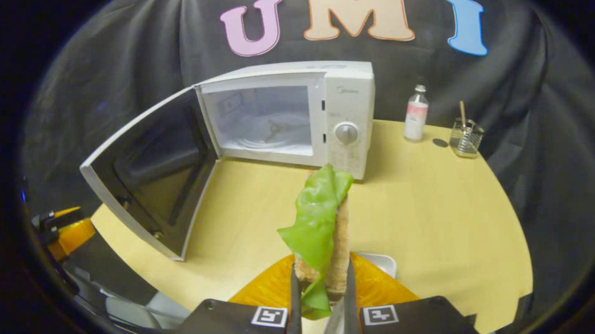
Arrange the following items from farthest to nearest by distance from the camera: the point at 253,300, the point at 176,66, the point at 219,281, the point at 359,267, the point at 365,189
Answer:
the point at 176,66, the point at 365,189, the point at 219,281, the point at 359,267, the point at 253,300

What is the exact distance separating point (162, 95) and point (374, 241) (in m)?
1.040

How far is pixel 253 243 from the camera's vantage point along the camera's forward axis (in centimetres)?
32.9

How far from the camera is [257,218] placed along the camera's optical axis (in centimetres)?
37.3

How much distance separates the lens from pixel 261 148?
0.490m

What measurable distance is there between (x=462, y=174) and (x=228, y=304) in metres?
0.571

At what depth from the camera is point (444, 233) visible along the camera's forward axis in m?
0.279

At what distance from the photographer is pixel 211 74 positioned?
2.464 feet

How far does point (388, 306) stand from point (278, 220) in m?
0.320

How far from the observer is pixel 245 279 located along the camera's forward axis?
269 millimetres

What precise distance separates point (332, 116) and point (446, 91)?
50.9 centimetres

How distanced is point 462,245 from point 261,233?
1.252 feet

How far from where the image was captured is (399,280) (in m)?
0.232

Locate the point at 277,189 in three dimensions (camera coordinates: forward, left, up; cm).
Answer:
(43.5, 4.4, -5.6)

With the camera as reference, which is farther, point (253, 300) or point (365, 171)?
point (365, 171)

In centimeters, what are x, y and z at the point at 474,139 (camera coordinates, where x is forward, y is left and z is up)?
(40.6, -50.8, 9.7)

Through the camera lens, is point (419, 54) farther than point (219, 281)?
Yes

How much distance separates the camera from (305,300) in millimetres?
91

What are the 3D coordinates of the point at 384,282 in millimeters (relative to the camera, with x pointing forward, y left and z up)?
(86, -47, -74)

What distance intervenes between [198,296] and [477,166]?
762 mm

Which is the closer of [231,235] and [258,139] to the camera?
[231,235]

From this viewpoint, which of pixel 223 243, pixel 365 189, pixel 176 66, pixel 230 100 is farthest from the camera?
pixel 176 66

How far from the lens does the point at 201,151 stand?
45.4 cm
